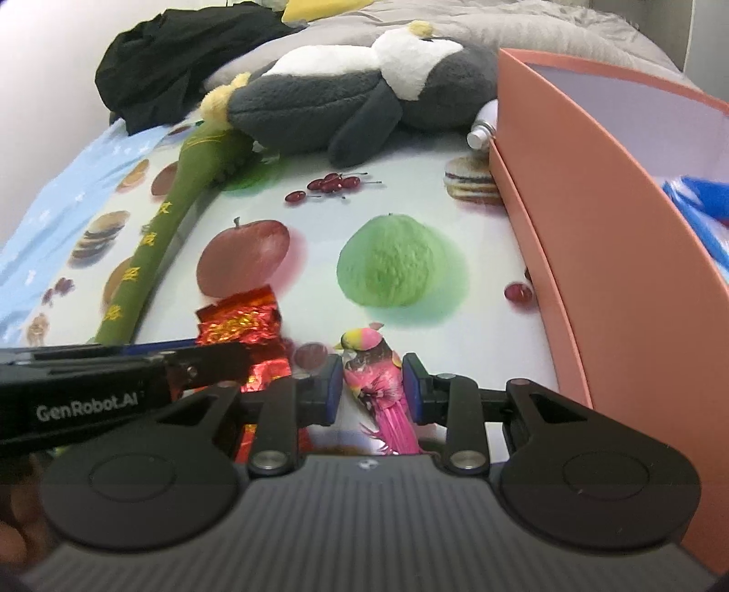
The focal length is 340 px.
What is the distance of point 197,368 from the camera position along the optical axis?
11.5 centimetres

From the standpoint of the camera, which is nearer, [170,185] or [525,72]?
[525,72]

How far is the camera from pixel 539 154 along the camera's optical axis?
0.582 ft

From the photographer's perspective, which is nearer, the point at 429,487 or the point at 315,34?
the point at 429,487

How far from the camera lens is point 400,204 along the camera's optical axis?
279mm

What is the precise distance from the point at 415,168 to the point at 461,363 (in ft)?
0.667

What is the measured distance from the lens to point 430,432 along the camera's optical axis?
0.144 metres

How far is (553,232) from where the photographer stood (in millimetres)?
169

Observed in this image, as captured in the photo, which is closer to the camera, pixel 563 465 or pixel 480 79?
pixel 563 465

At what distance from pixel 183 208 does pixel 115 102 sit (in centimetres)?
58.0

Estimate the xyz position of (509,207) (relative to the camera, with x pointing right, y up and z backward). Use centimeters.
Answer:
(10.8, 5.8, -24.4)

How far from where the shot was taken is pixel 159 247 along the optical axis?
248 mm

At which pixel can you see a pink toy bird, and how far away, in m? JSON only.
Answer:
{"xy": [375, 364], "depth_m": 0.141}

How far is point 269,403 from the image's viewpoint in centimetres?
7.8

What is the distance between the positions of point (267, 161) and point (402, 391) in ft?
1.026

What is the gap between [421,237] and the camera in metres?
0.248

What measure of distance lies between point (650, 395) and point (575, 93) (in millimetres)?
263

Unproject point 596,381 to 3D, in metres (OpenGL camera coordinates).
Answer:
(0.099, -0.044, -0.120)
